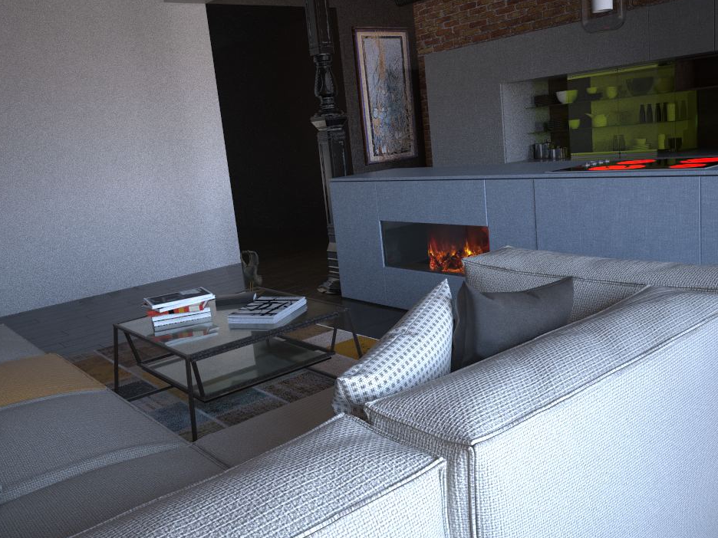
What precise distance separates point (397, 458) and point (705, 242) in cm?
220

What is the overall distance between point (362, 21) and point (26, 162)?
12.4 feet

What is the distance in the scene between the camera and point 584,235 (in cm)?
315

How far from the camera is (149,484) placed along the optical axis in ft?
5.02

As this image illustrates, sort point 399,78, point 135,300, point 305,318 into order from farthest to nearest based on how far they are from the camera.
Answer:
point 399,78 > point 135,300 > point 305,318

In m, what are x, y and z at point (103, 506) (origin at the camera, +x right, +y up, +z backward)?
(-0.54, -0.50, -1.43)

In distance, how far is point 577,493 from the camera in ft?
3.90

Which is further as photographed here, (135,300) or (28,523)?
(135,300)

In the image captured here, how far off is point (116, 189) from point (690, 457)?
209 inches

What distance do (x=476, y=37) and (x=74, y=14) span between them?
3.92m

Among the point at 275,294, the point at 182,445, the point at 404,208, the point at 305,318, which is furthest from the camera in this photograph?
the point at 404,208

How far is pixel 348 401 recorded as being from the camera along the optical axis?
1.32 m

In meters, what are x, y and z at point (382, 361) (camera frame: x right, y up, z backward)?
(0.05, -0.18, -1.34)

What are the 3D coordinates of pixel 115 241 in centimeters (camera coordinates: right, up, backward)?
(-210, 24, -585)

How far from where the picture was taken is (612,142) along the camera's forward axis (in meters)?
5.80

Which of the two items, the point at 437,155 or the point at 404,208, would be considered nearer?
the point at 404,208

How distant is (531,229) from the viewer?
3383 millimetres

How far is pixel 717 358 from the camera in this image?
1535 mm

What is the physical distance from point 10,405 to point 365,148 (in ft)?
18.8

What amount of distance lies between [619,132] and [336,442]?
17.6ft

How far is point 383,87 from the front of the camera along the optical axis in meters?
7.51

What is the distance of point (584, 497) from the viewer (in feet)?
3.94

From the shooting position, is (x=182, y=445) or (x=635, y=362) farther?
(x=182, y=445)
